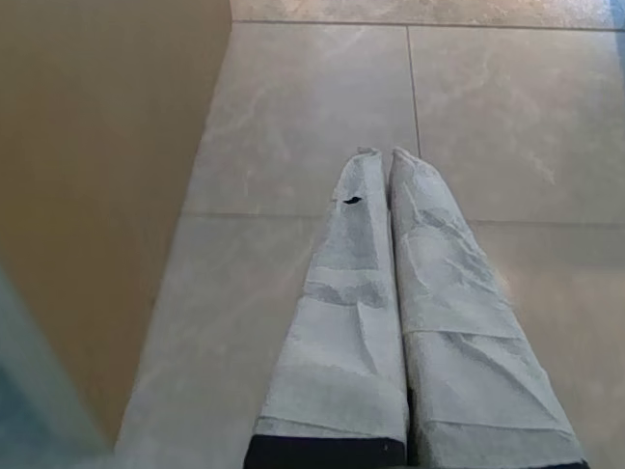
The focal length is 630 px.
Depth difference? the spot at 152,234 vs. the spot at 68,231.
about 26.8 cm
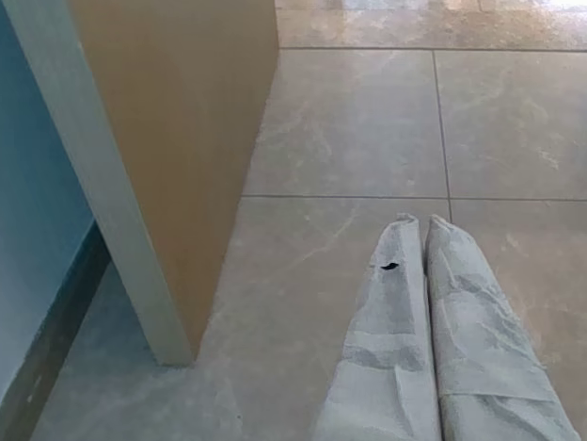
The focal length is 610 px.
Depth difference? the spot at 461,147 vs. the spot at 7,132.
about 43.1 cm
